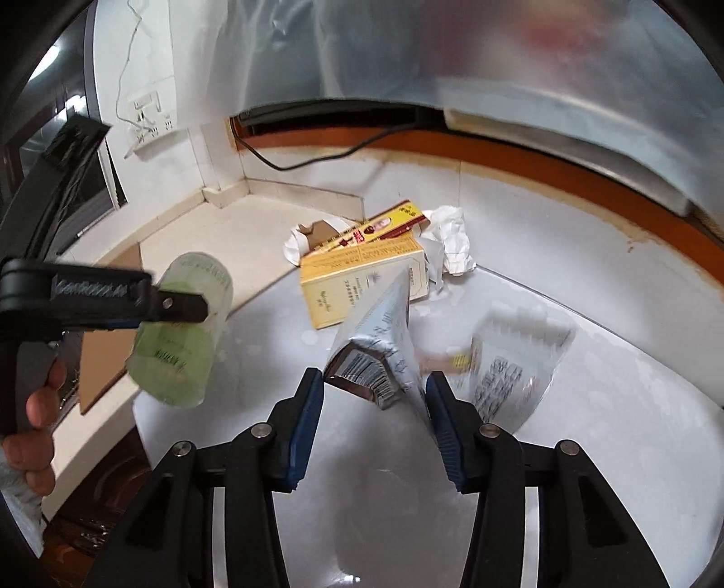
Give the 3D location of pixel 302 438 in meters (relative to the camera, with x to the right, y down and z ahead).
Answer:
(-0.021, 0.041, 0.080)

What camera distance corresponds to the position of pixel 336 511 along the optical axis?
128mm

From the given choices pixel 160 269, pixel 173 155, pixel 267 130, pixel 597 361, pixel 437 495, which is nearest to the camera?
pixel 437 495

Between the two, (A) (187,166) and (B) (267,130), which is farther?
(A) (187,166)

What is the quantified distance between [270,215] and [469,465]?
16.91 inches

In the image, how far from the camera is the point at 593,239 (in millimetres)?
194

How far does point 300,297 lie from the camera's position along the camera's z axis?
256 millimetres

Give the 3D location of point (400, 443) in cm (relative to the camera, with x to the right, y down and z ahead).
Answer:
(1.9, 8.2, 15.6)

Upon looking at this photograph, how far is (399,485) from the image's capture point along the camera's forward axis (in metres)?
0.14

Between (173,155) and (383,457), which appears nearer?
(383,457)

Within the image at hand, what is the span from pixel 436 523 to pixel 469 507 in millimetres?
21

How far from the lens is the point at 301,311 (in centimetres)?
24.2

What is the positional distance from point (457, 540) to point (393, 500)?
4.6 cm

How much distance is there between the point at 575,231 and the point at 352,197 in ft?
0.98

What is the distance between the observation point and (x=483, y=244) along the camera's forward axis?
0.936ft

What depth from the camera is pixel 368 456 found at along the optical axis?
0.15 metres

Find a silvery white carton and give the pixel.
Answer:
(380, 344)

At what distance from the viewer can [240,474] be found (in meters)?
0.06
